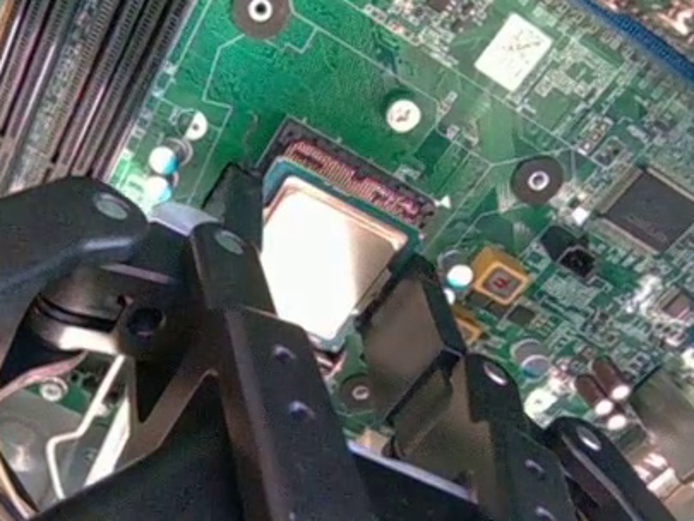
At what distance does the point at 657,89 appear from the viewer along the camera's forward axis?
15.9 centimetres

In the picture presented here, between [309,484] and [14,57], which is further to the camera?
[14,57]

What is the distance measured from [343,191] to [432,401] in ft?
0.164

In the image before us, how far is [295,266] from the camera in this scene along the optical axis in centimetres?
15.1

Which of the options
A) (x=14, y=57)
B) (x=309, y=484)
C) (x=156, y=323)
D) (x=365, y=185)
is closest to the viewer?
(x=309, y=484)

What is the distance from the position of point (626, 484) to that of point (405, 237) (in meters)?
0.065

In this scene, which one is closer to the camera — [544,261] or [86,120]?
[86,120]

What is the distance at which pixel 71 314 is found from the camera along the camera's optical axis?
3.93 inches

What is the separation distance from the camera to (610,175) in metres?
0.169

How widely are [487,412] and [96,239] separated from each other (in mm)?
67

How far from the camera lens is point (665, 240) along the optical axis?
176mm

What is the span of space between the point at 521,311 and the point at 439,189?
4.3 cm

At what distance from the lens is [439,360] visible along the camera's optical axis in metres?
0.129

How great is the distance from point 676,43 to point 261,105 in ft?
0.273

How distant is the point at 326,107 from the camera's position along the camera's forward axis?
0.155m

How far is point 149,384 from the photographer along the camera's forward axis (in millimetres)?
105

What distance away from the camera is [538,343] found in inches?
7.45

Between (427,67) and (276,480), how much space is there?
110 mm

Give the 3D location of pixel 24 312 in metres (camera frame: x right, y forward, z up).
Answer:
(-0.048, 0.097, -0.008)

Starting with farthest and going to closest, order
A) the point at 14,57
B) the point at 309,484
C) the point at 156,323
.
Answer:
the point at 14,57, the point at 156,323, the point at 309,484

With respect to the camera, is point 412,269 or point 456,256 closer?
point 412,269

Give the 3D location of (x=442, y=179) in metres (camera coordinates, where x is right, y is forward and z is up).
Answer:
(0.022, 0.166, 0.019)

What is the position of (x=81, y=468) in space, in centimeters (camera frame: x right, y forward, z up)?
(-7.8, 19.1, -6.2)
